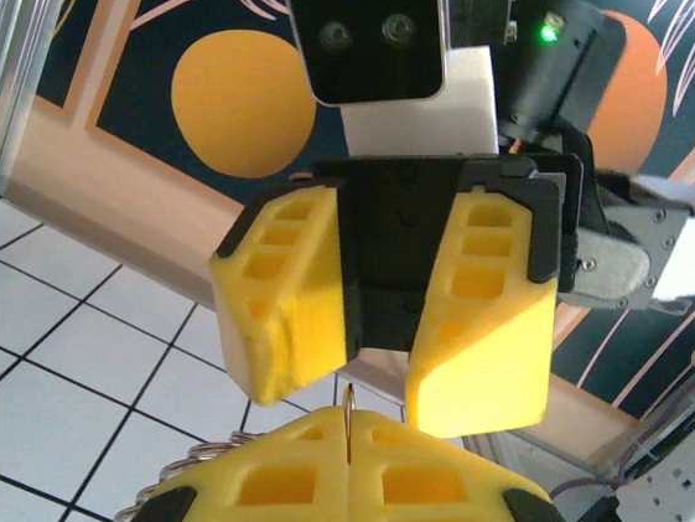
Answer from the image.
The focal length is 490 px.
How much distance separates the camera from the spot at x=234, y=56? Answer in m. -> 0.573 m
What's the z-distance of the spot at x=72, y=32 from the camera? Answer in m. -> 0.561 m
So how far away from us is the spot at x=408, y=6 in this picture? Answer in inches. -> 5.1 in
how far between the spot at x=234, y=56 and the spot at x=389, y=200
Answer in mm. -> 491 mm
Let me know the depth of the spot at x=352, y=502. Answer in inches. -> 2.4 in
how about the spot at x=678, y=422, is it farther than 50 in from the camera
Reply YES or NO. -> NO
